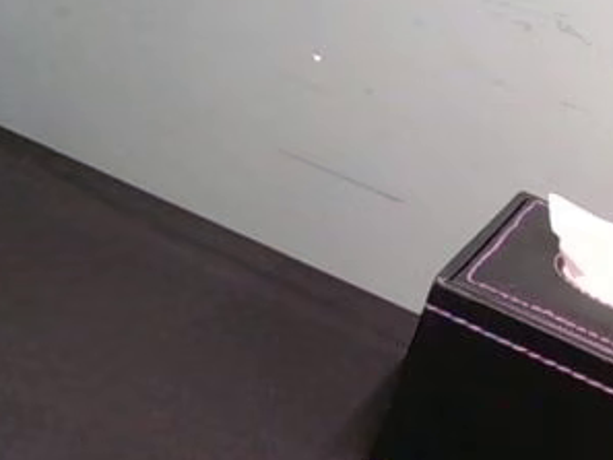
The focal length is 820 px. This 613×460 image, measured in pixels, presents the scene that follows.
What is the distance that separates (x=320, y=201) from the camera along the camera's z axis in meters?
0.74

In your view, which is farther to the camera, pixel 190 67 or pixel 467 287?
pixel 190 67

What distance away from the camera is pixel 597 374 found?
24.7cm

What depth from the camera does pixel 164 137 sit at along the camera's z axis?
31.47 inches

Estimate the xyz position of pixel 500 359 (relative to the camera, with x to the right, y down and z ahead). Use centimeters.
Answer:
(6.4, 4.3, 26.2)

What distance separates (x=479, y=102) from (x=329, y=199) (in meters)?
0.16

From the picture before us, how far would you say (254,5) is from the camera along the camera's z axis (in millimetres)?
717

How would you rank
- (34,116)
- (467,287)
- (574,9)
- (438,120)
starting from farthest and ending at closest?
(34,116), (438,120), (574,9), (467,287)

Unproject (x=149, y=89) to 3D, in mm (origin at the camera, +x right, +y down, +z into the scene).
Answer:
(-141, -127, 791)

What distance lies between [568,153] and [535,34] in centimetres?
9.4

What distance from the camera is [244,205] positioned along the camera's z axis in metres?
0.78

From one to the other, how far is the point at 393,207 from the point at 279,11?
0.614 ft

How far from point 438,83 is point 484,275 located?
40.8 cm

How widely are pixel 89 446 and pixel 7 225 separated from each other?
0.16m

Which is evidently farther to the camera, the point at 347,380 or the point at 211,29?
the point at 211,29

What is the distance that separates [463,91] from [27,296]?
1.305 ft

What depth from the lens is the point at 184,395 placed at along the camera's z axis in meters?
0.33

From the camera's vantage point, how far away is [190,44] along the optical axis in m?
0.76

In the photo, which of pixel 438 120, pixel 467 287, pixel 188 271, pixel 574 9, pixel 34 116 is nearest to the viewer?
pixel 467 287

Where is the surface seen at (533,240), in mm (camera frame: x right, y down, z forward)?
(90, 4, 316)

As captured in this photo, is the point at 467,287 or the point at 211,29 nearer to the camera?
the point at 467,287

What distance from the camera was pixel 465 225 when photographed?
68.1 centimetres

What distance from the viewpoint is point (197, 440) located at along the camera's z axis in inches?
12.18
